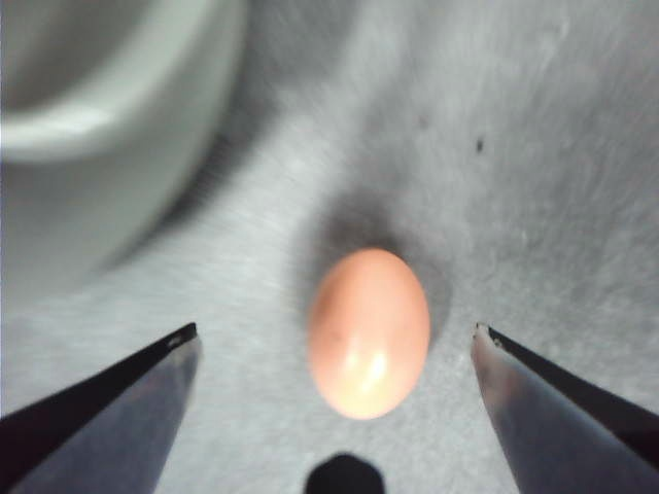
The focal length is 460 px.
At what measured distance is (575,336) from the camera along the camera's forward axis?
182 mm

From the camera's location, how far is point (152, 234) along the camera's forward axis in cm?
20.1

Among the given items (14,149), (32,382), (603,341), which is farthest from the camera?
(32,382)

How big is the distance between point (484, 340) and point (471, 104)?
0.345 ft

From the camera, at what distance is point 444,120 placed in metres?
0.189

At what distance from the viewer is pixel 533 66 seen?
0.610 ft

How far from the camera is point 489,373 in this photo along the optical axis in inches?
4.73

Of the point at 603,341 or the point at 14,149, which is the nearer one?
the point at 14,149

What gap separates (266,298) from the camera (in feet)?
0.640

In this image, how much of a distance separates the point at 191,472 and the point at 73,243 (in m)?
0.111

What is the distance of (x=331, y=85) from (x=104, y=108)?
133mm

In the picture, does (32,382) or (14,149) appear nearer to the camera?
(14,149)

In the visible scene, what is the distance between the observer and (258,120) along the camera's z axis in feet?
0.646

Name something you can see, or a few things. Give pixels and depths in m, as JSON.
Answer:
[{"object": "egg", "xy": [370, 331], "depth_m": 0.155}]

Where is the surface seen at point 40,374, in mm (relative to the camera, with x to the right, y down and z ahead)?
(-130, 56, 204)

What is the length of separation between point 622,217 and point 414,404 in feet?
0.361

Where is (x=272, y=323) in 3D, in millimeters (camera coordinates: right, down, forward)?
(-27, 33, 195)

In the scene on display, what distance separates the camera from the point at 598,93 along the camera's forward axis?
0.183 metres
